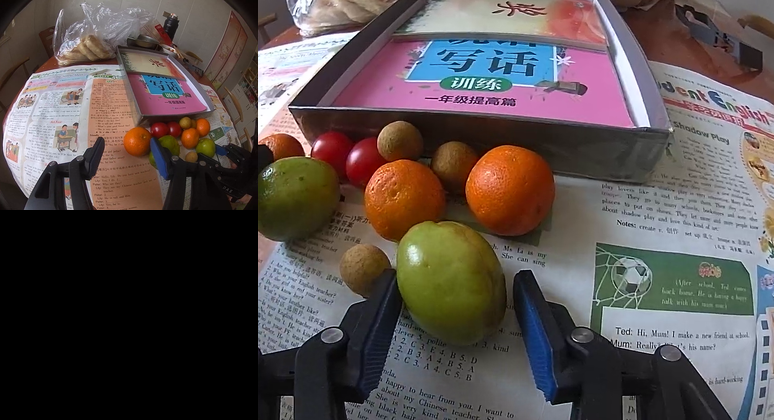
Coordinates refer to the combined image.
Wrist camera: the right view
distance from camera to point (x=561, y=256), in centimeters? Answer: 14.0 centimeters
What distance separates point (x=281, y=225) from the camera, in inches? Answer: 4.5 inches
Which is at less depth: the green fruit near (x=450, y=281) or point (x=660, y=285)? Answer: the green fruit near (x=450, y=281)
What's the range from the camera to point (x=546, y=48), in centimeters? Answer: 23.4 centimeters
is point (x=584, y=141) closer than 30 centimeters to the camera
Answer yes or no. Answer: yes
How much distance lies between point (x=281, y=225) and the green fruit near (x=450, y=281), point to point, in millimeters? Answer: 96 millimeters
